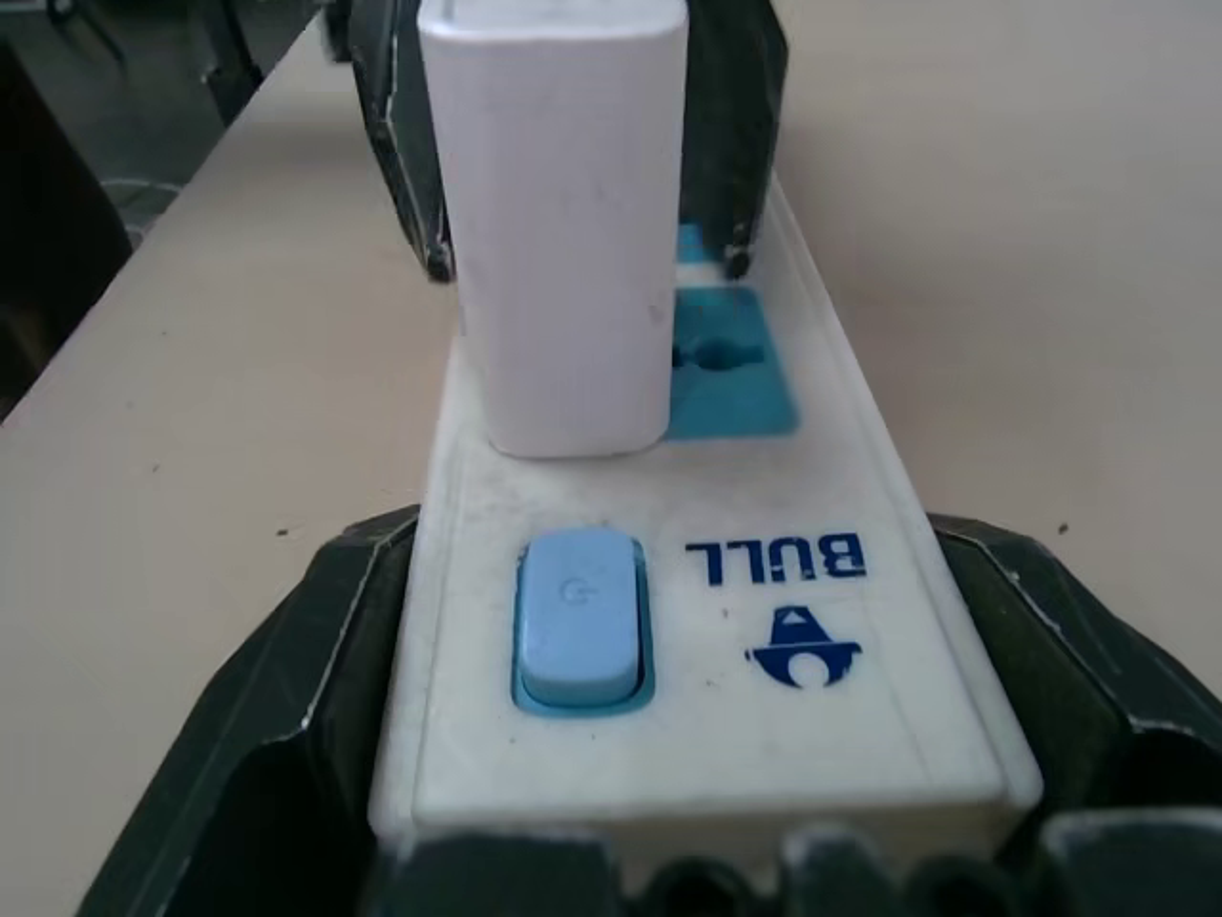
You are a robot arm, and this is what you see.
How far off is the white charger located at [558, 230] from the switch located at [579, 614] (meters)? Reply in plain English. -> Straight line: 0.036 metres.
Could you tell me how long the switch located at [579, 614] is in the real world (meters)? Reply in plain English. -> around 0.018 metres
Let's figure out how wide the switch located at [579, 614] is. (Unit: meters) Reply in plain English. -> About 0.012 metres across.
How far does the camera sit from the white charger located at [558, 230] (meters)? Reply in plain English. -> 0.071 metres from the camera.
